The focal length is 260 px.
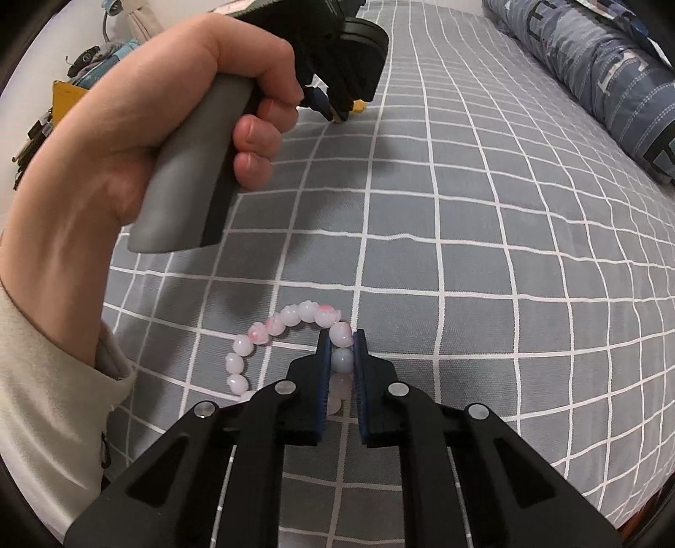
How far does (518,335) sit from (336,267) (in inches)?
4.81

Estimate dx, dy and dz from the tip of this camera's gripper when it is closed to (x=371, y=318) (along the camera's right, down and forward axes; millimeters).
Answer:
(14, -12, 16)

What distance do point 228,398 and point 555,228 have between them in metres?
0.264

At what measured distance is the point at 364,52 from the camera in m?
0.096

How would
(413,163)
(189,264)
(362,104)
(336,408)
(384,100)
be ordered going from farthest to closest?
(384,100) > (362,104) > (413,163) > (189,264) > (336,408)

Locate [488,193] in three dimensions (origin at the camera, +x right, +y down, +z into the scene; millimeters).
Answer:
(114, -64, 177)

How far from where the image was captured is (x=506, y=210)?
0.169 m

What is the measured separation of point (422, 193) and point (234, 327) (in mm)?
160

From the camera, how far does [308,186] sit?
0.193m

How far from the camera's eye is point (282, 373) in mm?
135

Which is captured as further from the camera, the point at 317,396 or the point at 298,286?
the point at 298,286

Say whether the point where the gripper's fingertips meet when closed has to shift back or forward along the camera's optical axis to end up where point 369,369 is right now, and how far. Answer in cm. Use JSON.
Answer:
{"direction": "back", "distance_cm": 4.5}

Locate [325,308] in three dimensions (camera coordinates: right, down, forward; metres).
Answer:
(-0.010, 0.018, 0.133)

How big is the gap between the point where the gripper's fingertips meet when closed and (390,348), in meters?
0.025

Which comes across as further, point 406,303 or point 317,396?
point 406,303

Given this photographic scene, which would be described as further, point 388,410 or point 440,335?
point 440,335

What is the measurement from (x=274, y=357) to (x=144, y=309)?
4.89 inches

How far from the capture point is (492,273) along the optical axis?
14.9cm

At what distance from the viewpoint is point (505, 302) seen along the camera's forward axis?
0.140 m

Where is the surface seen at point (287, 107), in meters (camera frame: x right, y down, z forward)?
(-0.026, -0.076, 0.098)

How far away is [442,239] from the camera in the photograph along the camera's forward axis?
16.3 cm

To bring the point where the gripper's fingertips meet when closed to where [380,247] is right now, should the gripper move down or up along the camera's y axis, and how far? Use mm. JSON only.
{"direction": "up", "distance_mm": 54}

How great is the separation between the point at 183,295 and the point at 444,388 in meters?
0.181

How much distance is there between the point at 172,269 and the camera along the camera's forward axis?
174 millimetres

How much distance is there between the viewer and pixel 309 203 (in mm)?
185

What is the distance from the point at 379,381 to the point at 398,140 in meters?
0.211

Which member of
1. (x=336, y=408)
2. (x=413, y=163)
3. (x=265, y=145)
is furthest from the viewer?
(x=413, y=163)
